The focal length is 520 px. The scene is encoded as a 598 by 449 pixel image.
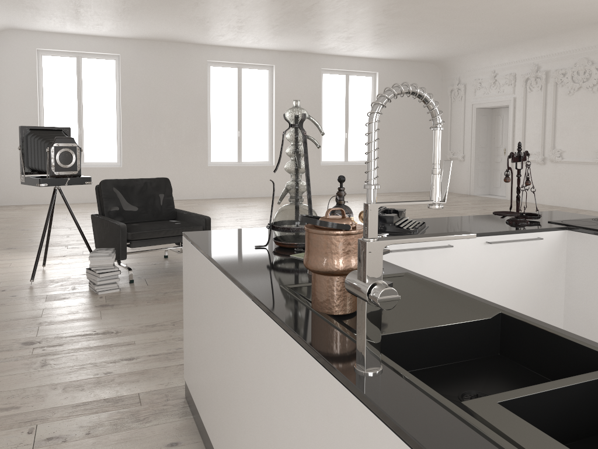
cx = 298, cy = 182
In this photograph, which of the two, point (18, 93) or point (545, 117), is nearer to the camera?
point (18, 93)

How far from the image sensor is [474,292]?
107 inches

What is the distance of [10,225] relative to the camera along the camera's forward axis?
8.49m

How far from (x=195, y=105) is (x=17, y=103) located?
12.8ft

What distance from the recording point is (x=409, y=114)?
49.9ft

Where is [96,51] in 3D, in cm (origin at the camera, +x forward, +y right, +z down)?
(1185, -464, -301)

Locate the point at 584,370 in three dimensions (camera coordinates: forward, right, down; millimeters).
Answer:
(1170, 647, 425)

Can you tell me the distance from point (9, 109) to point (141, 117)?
276 cm

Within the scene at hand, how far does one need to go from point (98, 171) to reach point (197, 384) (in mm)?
10567

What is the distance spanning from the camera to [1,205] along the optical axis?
11.3 meters

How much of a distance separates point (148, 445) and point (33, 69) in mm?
11088

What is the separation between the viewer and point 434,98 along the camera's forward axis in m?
15.5

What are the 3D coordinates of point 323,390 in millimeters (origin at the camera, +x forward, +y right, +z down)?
(1104, 52, 442)

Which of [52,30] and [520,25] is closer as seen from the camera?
[520,25]

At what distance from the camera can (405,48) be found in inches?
516

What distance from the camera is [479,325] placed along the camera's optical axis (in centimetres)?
138

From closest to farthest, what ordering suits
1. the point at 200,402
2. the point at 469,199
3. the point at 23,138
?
the point at 200,402 < the point at 23,138 < the point at 469,199

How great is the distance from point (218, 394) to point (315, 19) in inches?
357

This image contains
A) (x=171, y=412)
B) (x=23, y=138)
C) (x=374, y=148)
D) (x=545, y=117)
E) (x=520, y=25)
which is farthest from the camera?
(x=545, y=117)

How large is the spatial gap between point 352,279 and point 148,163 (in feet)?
39.4

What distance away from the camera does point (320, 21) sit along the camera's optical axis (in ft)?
33.7

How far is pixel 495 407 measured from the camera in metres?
0.91

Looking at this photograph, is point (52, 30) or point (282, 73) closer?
point (52, 30)
